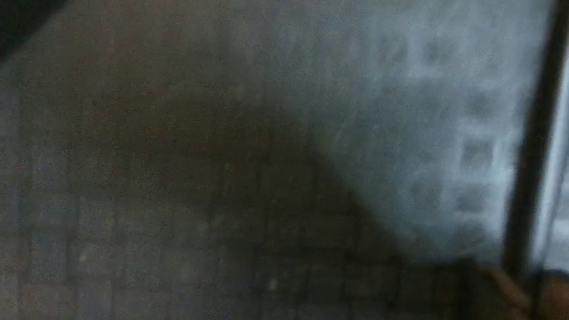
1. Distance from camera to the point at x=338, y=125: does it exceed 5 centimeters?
Yes.
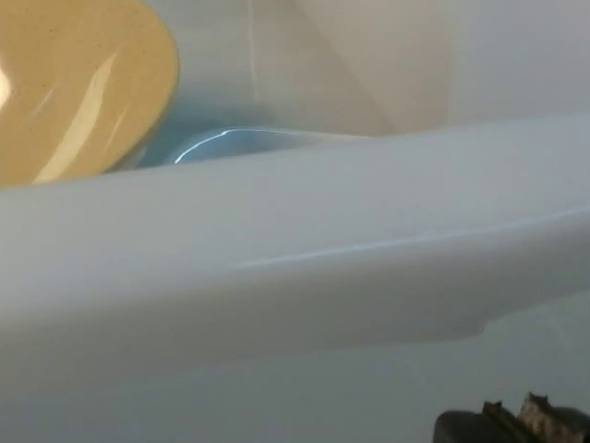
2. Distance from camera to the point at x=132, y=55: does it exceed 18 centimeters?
Yes.
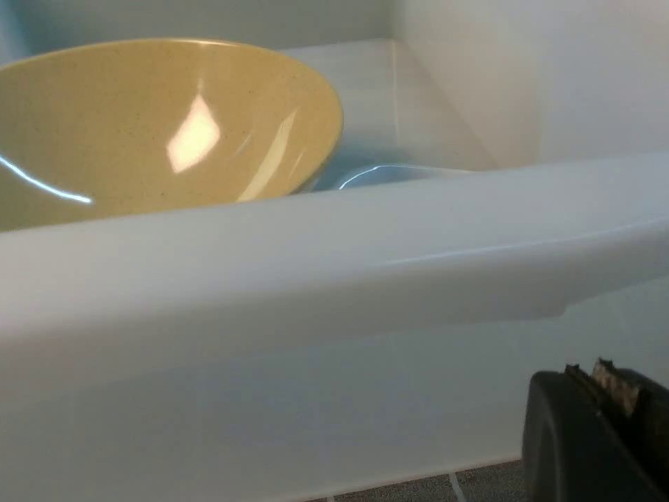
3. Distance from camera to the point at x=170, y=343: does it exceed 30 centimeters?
No.
